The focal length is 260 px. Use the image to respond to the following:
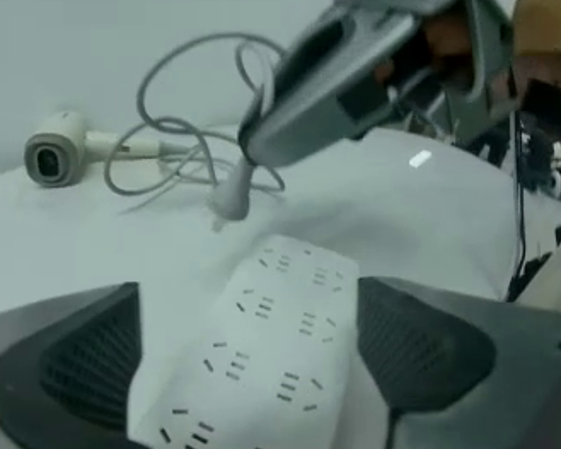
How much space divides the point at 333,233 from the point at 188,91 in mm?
369

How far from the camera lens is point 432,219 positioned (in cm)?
32.3

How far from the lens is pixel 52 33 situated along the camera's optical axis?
210 mm

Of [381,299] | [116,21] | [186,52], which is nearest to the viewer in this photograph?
[381,299]

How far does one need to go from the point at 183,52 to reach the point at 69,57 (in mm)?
193

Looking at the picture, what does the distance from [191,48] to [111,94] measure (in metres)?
0.17

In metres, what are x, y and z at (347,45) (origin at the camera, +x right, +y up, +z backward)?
(0.034, 0.083, -0.102)

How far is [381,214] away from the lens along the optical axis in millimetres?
322

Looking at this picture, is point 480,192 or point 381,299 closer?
point 381,299

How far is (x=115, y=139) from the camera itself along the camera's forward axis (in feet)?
1.04

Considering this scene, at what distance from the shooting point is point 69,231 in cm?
21.8

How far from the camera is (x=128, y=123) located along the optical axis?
0.38m

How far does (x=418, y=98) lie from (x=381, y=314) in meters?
0.10

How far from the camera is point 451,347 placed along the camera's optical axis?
2.11 inches

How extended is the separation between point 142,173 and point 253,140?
0.26 metres

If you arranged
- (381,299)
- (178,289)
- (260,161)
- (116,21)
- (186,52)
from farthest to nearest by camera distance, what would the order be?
(186,52)
(116,21)
(178,289)
(260,161)
(381,299)

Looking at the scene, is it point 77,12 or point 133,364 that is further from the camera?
point 77,12

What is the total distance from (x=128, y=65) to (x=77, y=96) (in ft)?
0.32

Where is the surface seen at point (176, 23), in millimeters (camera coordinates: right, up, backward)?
(-174, 334, -325)

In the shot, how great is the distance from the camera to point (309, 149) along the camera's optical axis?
127mm

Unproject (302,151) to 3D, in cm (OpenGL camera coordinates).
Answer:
(1.2, 3.7, -12.8)

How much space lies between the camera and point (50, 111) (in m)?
0.27

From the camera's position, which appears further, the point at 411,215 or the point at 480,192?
the point at 480,192
